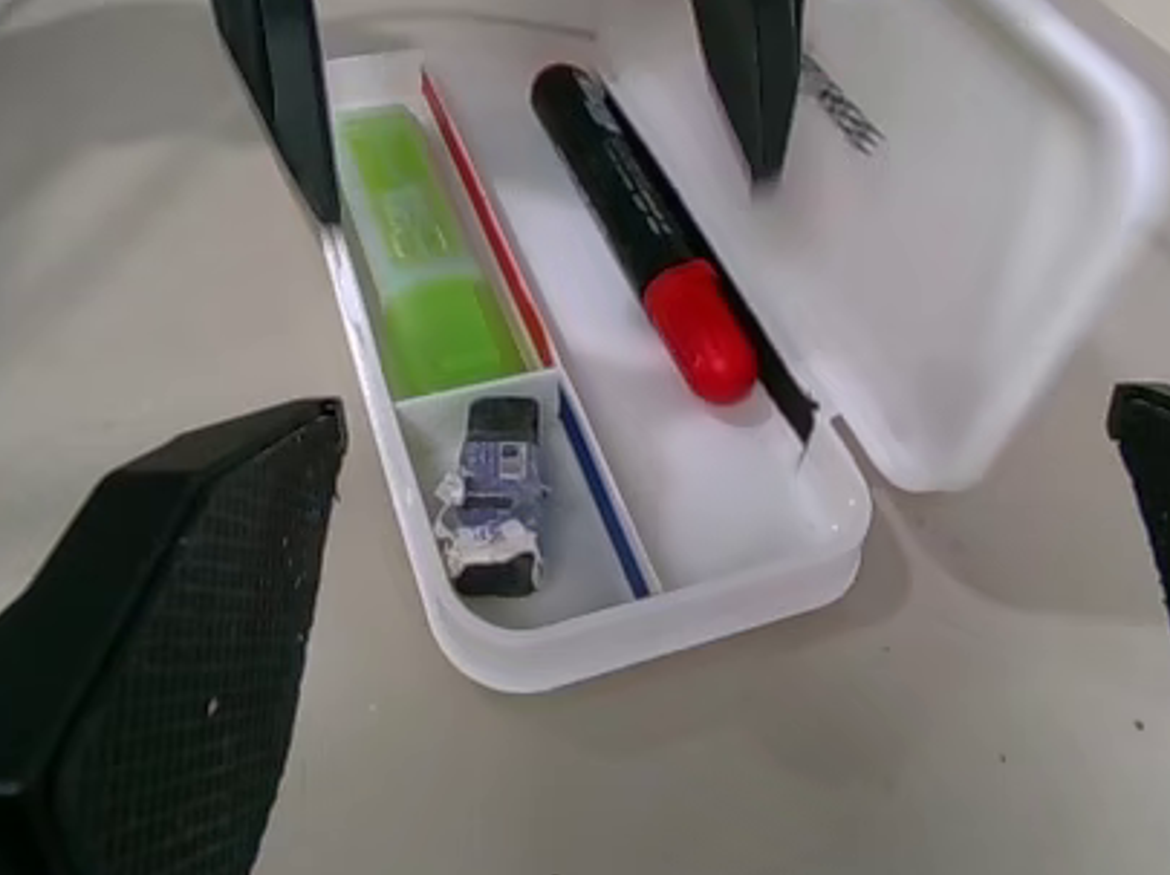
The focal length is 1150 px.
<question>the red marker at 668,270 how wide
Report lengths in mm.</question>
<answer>That'd be about 14 millimeters.</answer>
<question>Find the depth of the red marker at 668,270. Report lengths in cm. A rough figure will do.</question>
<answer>The depth is 21 centimeters.</answer>
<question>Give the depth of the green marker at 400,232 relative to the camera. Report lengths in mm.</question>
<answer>Close to 203 millimeters.</answer>
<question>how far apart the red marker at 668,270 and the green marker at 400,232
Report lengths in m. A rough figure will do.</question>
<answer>Looks like 0.05 meters.</answer>
